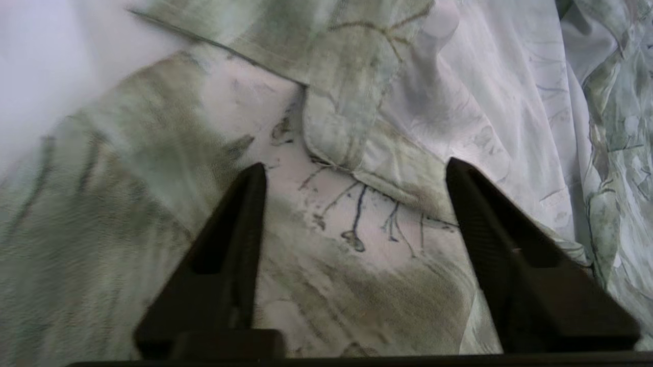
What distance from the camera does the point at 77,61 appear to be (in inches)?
4.59

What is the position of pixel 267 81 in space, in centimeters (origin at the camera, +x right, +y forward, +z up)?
(-2.4, 13.1, 4.3)

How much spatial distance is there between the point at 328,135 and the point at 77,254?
0.301 ft

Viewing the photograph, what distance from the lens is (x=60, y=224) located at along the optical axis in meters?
0.102

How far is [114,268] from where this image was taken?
4.07 inches

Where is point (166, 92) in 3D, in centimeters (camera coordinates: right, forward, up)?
(-5.6, 11.4, 3.4)

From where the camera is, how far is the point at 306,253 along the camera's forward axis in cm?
12.6

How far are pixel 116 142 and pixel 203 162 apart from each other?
28 millimetres

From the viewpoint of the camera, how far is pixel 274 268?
12.1cm

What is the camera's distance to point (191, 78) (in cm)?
11.9

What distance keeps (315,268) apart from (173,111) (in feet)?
0.253

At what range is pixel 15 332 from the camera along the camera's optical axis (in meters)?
0.092

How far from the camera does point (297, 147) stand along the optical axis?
127 mm

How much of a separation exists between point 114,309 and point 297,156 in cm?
7.9
